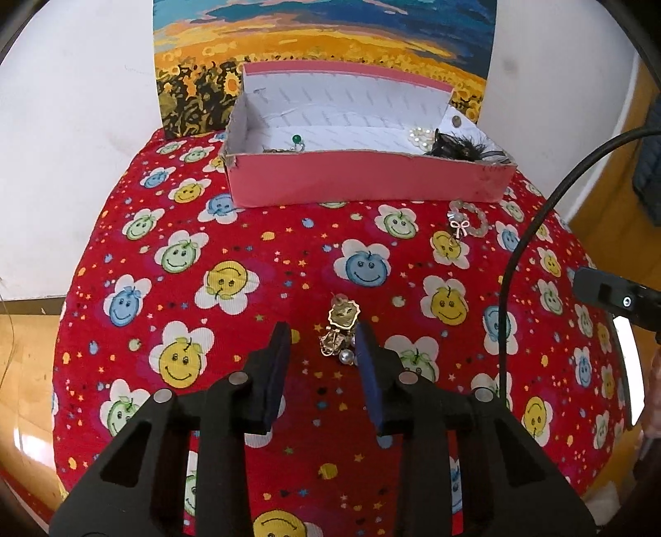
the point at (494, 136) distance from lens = 0.412 m
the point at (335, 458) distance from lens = 0.095 m
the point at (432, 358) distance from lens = 0.129 m
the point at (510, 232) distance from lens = 0.207 m
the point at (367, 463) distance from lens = 0.093 m
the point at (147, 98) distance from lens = 0.260 m
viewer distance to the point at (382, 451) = 0.097 m
